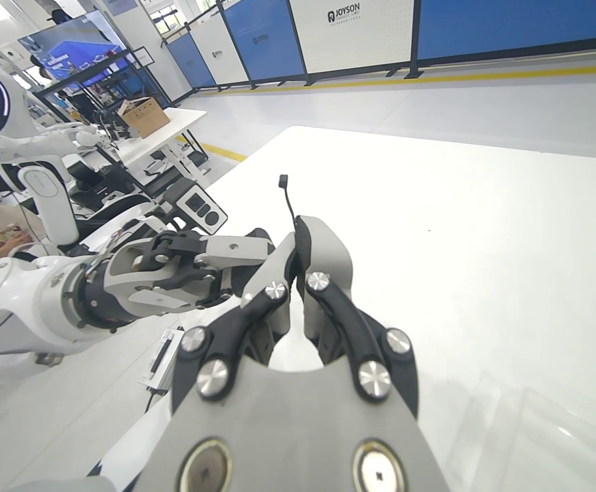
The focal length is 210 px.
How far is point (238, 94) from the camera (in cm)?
341.0
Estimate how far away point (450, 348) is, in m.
0.225
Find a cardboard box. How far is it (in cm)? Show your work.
Location: (143, 113)
Endpoints: (128, 125), (157, 103)
Size in pixels = √((157 − 128)² + (125 − 103)²) = 36 px
Actual size ≈ 22.3 cm
Distance = focal length × actual size / size in pixels = 210 × 22.3 / 36 = 130.1 cm
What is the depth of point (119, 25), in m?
3.219
